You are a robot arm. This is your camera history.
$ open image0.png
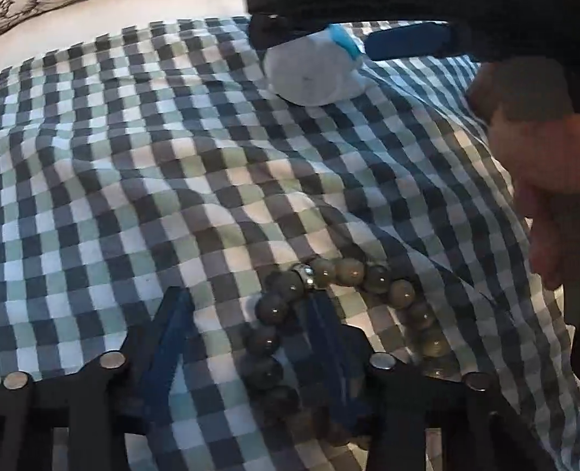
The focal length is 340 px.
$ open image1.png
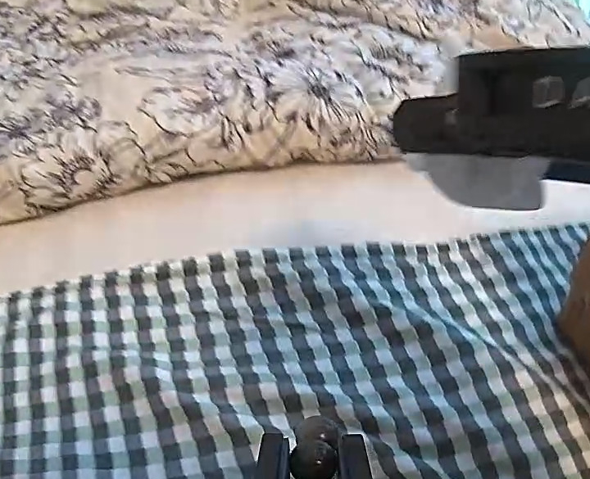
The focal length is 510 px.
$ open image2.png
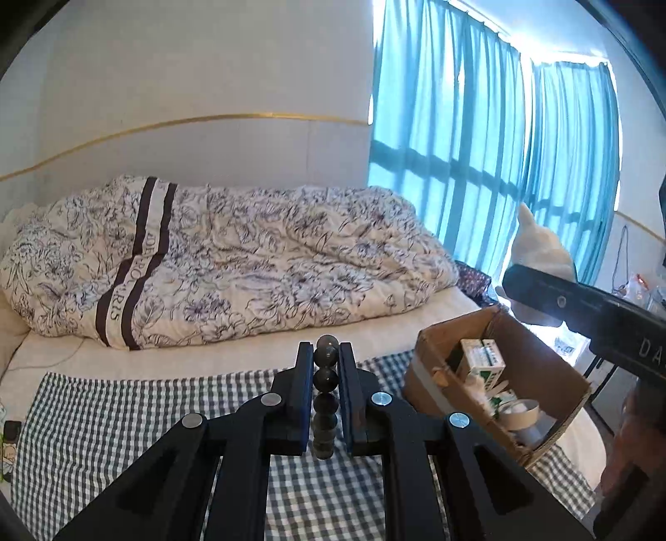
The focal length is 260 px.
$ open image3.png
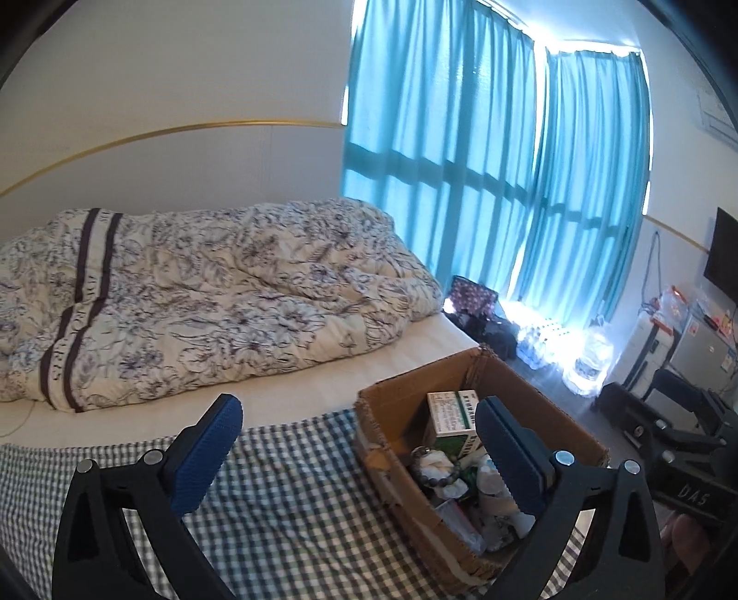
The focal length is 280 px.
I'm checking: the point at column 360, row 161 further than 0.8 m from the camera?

Yes

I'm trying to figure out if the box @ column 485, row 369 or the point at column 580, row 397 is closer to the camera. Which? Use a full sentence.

In the comparison between the box @ column 485, row 369 and the point at column 580, row 397, the closer to the camera is the box @ column 485, row 369.

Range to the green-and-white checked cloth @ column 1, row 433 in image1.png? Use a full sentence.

The green-and-white checked cloth @ column 1, row 433 in image1.png lies at roughly 0.239 m from the camera.

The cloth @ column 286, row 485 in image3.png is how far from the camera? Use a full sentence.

Measured from the camera, the cloth @ column 286, row 485 in image3.png is 0.351 m away.

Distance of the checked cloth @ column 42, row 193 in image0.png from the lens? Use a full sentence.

Measured from the camera, the checked cloth @ column 42, row 193 in image0.png is 0.119 m away.

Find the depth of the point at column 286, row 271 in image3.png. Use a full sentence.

The point at column 286, row 271 in image3.png is at a depth of 0.680 m.

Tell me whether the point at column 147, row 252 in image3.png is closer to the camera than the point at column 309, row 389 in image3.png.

No

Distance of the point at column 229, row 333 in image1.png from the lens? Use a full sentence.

In camera coordinates, the point at column 229, row 333 in image1.png has a depth of 0.309 m.

